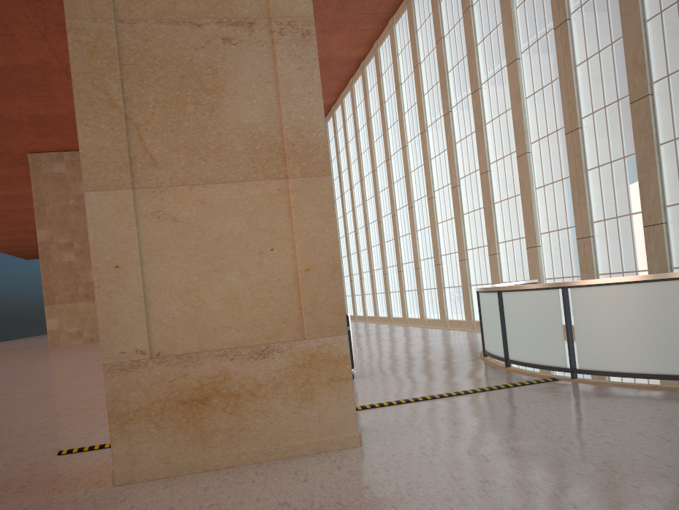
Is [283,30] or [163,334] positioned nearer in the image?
[163,334]

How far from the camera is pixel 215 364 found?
795 cm

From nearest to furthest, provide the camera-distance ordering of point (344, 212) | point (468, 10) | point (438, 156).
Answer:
point (468, 10) → point (438, 156) → point (344, 212)

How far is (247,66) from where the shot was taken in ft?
27.5

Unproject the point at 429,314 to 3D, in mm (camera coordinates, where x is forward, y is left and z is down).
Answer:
(36215, -5059, 3336)

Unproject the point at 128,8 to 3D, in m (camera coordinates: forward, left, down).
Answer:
(8.12, 2.58, -3.00)

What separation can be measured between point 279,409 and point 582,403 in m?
4.53

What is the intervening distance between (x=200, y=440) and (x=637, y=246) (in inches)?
601

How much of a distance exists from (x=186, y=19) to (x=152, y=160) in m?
1.83

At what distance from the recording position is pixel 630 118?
61.4ft

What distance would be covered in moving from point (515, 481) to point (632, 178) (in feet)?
49.3

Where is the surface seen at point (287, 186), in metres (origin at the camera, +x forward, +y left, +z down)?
(8.36, 0.66, -0.88)

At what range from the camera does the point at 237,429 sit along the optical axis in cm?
794

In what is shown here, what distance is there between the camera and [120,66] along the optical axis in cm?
804

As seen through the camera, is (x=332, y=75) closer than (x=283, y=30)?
No

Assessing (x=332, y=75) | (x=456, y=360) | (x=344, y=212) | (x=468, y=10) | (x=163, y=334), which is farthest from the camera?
(x=344, y=212)

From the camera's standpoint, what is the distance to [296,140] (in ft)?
27.6

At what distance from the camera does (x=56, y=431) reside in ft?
39.3

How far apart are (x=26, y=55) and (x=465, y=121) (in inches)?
1000

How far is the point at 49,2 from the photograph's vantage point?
31883 millimetres

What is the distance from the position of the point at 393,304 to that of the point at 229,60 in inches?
1387

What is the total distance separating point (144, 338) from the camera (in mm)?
7800
